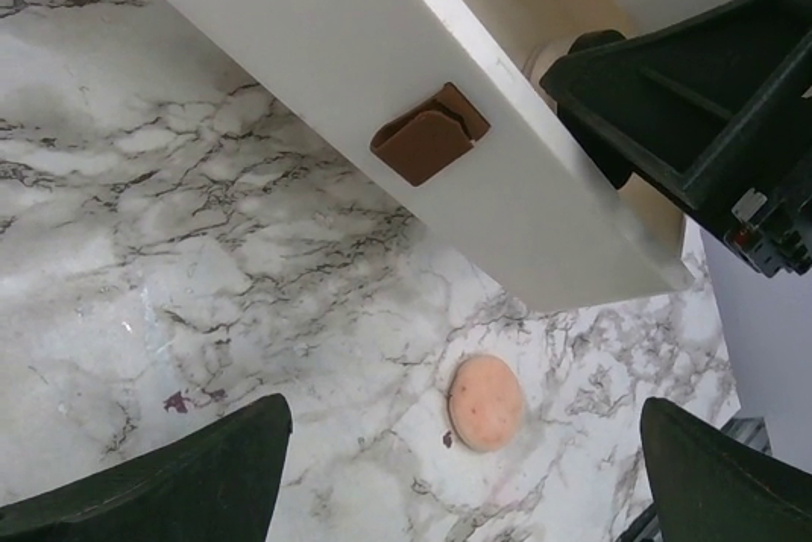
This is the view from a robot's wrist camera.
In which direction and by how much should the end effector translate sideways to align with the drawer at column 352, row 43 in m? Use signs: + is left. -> +0.034
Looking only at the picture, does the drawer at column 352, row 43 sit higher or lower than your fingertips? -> higher
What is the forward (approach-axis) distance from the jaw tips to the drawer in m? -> 0.100
